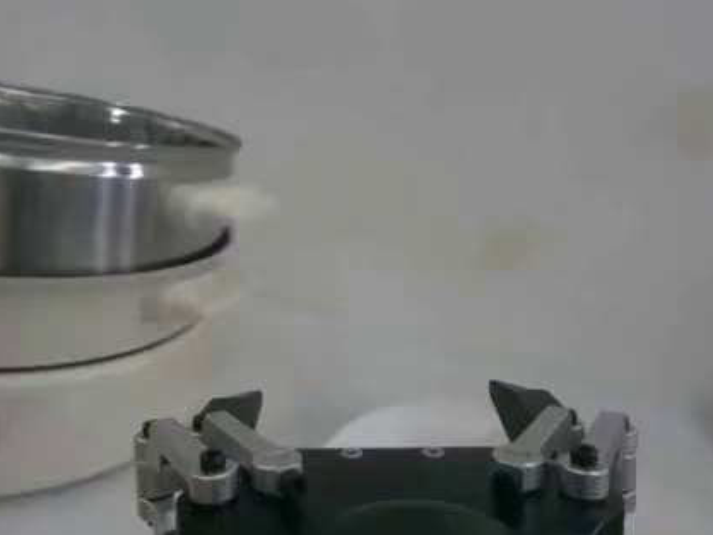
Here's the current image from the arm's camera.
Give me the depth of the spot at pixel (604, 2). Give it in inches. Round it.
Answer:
~23 in
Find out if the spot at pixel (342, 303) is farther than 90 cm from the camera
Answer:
no
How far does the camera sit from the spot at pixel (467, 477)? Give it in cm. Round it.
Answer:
~15 cm
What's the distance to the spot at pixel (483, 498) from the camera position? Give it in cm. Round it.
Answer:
~14 cm
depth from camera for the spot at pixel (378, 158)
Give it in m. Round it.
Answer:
~0.65 m
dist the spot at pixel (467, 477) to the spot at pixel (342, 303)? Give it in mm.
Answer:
~531 mm
